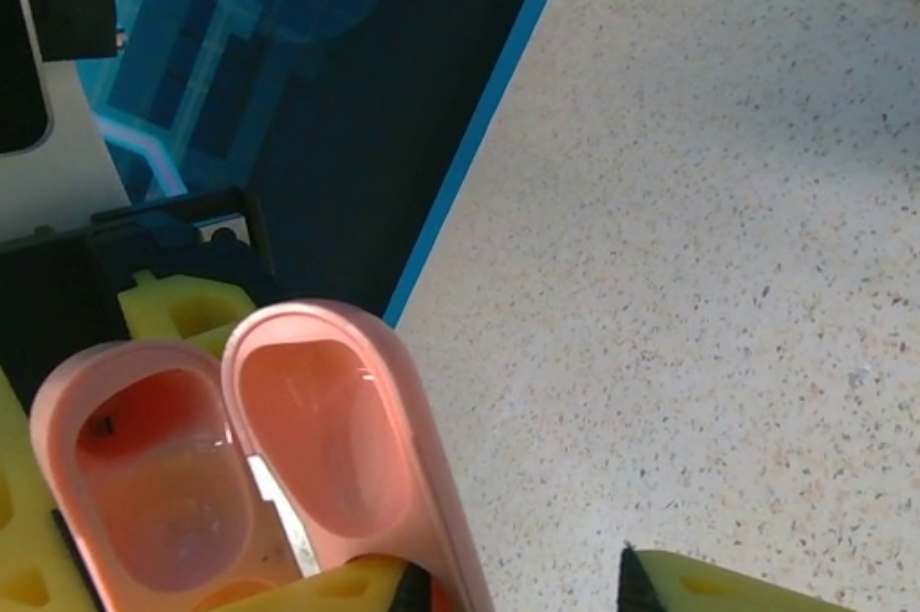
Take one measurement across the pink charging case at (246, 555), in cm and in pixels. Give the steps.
Real size ≈ 4.3 cm
Edges: (103, 602), (454, 488)
Apparent size = √((454 - 103)² + (602 - 488)²) = 369 px
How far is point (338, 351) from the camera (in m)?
0.085
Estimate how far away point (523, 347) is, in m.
0.476
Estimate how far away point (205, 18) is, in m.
0.603
